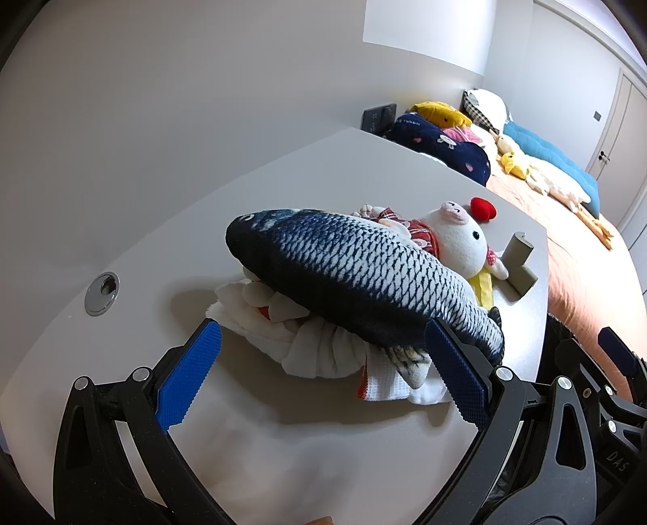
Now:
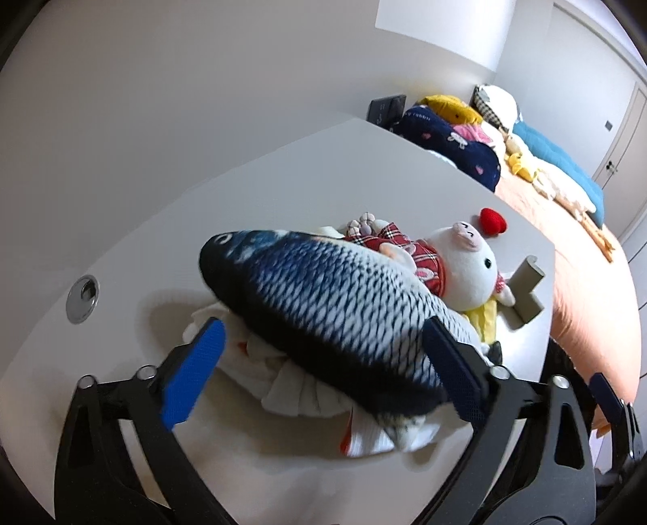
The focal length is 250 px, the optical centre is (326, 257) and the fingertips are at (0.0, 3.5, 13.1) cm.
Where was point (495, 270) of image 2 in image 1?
[484, 243]
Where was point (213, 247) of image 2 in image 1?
[238, 223]
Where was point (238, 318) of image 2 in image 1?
[262, 282]
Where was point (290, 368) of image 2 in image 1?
[307, 328]
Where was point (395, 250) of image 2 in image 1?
[392, 223]
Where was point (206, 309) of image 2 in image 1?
[229, 284]
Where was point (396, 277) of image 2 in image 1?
[394, 236]
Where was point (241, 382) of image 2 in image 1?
[261, 348]
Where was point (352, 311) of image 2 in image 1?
[359, 257]
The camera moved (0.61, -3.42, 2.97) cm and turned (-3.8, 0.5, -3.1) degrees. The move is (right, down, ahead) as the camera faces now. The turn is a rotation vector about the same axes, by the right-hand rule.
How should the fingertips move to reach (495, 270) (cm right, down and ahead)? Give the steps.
In image 1: (484, 243)
Lens distortion: too large to triangulate
Depth by eye ≈ 19.9 cm
Right of the camera ≈ 16.1 cm
Down from the camera ≈ 1.3 cm
Offset = (right, down, depth) − fingertips = (16.1, 1.3, 19.9) − (0.0, 3.5, 13.1) = (16.1, -2.2, 6.8) cm
If I closed now, would that point be between the fingertips? no
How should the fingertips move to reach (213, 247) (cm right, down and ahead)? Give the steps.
In image 1: (238, 223)
Lens distortion: small
Without the rotation = (238, 223) rotated by (3.8, -0.5, 3.1) degrees = (237, 201)
Parallax in y = 201 − 247 = -46 px
Pixels from centre = 201 − 257 = -56 px
Depth = (focal length × move down − pixels from centre × move ahead) ÷ parallax = (250 × (-3.42) − (-56) × 2.97) ÷ (-46) = (-855 − (-166.32)) ÷ (-46) = -688.68 ÷ (-46) = 15.0 cm
Right of the camera ≈ -7.3 cm
Down from the camera ≈ -0.6 cm
Offset = (right, down, depth) − fingertips = (-7.3, -0.6, 15.0) − (0.0, 3.5, 13.1) = (-7.3, -4.1, 1.9) cm
If I closed now, would that point be between the fingertips? no
